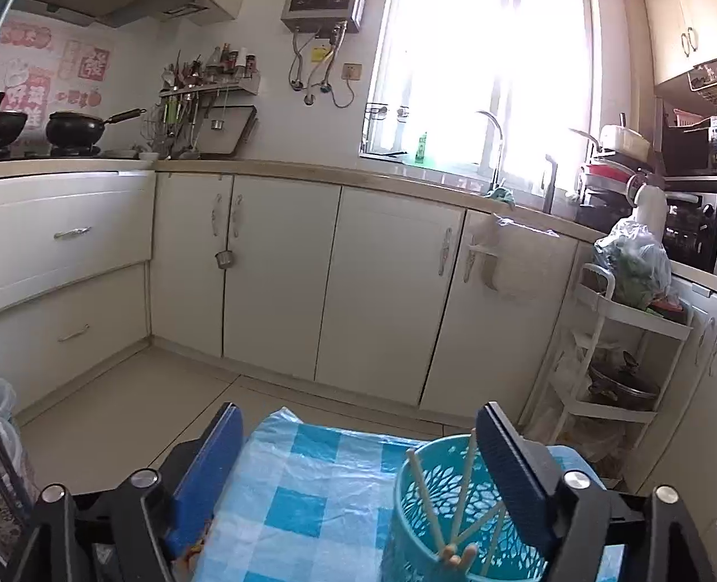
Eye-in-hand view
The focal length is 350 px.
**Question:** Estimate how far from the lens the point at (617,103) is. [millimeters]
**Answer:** It's 1194 mm away.

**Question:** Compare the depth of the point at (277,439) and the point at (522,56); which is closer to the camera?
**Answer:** Going with the point at (277,439).

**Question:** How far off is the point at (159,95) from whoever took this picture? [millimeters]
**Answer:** About 1419 mm from the camera.

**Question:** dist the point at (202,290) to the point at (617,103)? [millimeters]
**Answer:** I'd say 2064 mm.

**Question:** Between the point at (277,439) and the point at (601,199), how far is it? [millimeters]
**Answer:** That's roughly 1538 mm.

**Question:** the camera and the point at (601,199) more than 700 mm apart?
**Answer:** yes

